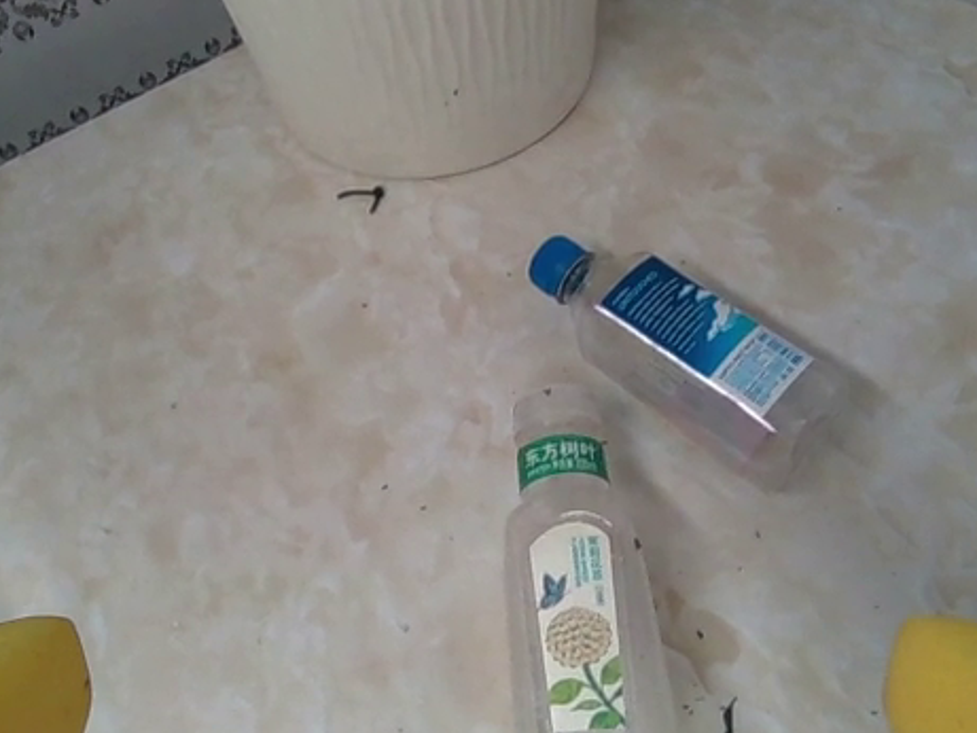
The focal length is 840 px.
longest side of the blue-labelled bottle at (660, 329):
15.8 centimetres
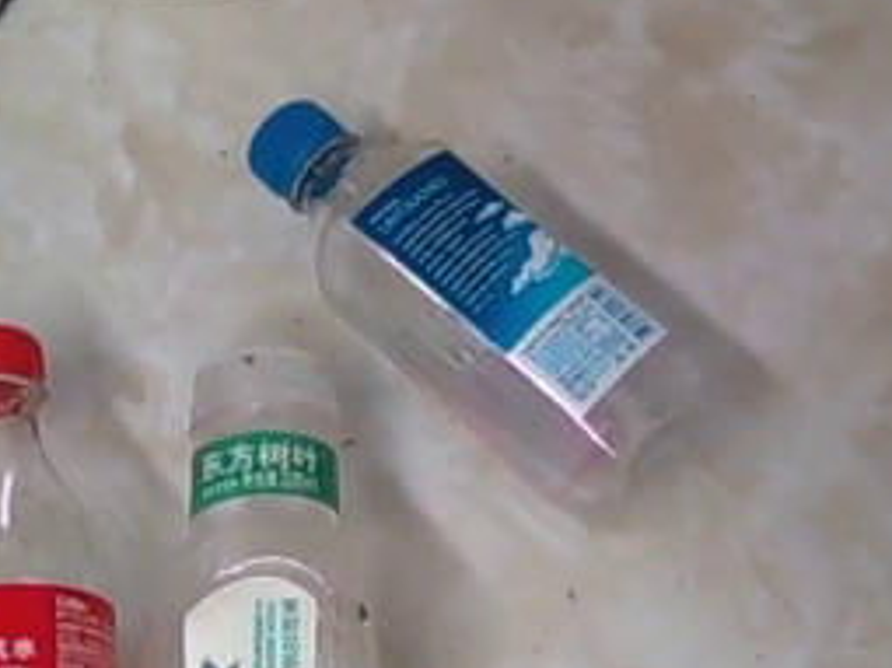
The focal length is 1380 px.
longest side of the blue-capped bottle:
16.0 centimetres
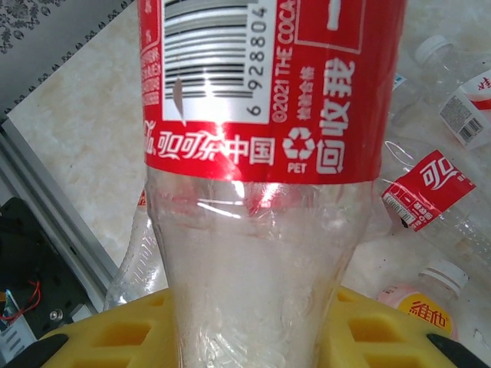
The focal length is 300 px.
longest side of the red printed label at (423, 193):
6.1 centimetres
